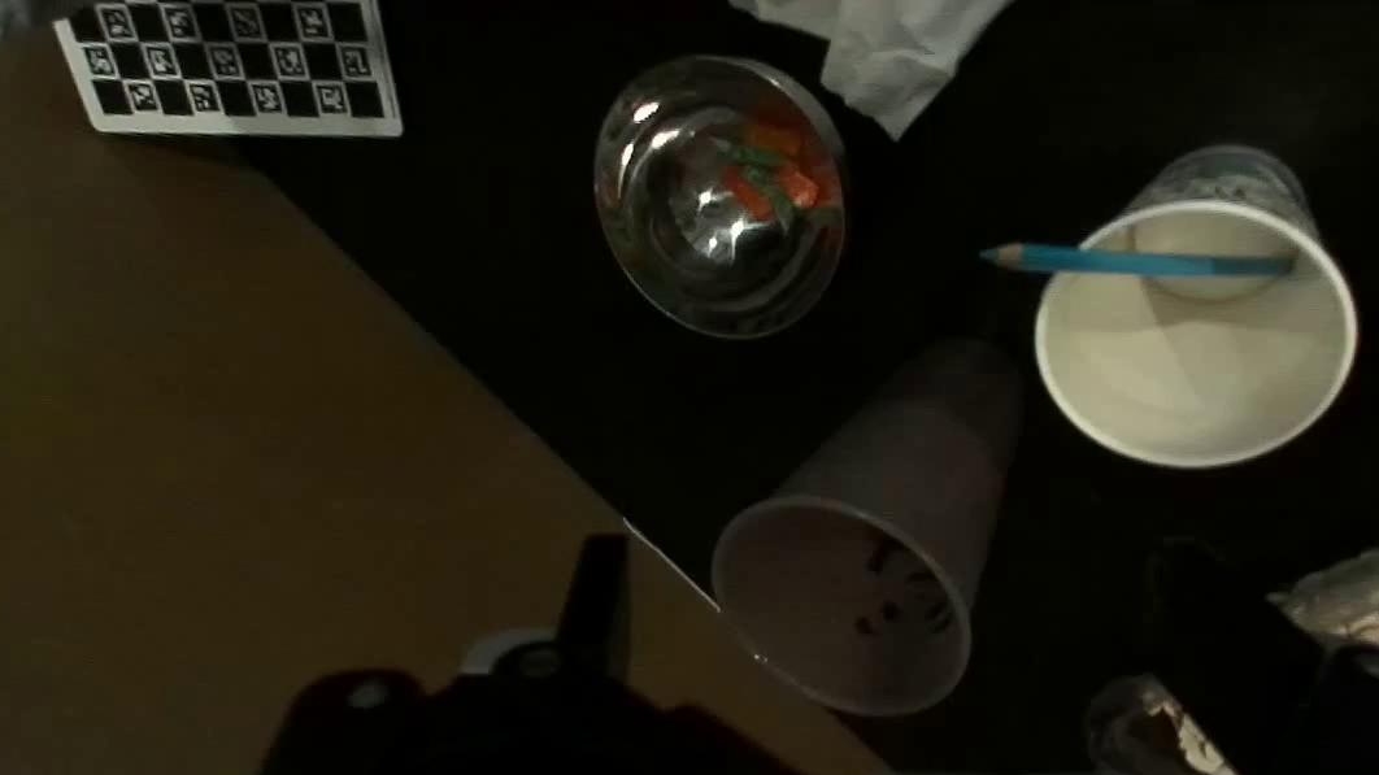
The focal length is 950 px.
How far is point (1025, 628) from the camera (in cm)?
52.7
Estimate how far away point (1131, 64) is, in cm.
35.9
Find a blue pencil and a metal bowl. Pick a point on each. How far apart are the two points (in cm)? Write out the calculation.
Blue pencil: pixel (1034, 257), depth ≈ 27.3 cm
Metal bowl: pixel (732, 270), depth ≈ 43.9 cm
Difference across the image ≈ 8.7 cm
Depth difference = 43.9 - 27.3 = 16.6 cm
Distance = √(difference across the image² + depth difference²) = √(8.7² + 16.6²) = 18.7 cm
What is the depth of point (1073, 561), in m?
0.488
